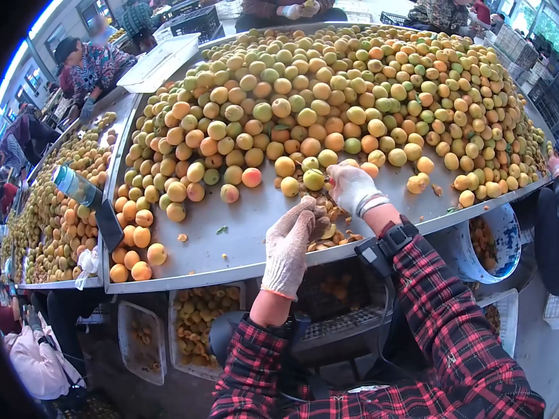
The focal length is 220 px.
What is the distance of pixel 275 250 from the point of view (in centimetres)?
29.4

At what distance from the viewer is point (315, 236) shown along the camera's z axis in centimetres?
36.6

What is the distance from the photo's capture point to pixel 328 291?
2.487 feet

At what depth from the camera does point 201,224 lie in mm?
512

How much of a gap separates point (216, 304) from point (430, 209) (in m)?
0.788

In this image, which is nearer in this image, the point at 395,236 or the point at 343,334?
the point at 395,236

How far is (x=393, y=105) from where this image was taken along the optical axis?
0.493m

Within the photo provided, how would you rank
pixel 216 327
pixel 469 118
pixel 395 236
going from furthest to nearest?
1. pixel 469 118
2. pixel 216 327
3. pixel 395 236

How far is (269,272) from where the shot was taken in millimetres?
292

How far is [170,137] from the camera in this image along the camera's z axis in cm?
50.0

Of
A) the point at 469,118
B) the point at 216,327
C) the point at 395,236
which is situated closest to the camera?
the point at 395,236

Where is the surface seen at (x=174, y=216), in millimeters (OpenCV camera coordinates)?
(-263, 16, 493)

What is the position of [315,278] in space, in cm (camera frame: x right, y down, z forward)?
(13.3, 26.1, 77.5)

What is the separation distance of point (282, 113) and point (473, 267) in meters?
0.698

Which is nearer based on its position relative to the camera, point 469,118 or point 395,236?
point 395,236

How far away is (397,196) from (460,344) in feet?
1.318

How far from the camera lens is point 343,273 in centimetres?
77.9

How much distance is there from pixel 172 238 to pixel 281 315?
0.361 m

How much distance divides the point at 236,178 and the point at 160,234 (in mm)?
260

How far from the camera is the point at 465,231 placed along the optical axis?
44.8cm

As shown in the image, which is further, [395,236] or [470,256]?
[470,256]

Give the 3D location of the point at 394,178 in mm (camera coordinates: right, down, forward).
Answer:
(291, -83, 490)

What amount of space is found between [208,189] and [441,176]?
0.640 m
